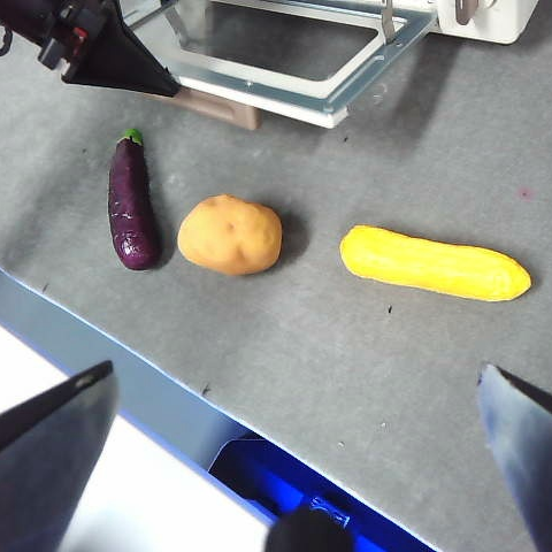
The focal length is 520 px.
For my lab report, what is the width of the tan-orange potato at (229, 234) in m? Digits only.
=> 0.085
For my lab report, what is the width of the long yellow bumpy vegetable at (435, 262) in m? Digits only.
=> 0.034
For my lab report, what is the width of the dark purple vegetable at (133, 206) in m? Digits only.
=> 0.038
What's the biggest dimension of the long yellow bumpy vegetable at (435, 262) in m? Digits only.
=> 0.136
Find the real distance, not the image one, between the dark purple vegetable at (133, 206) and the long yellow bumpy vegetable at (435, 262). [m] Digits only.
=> 0.276
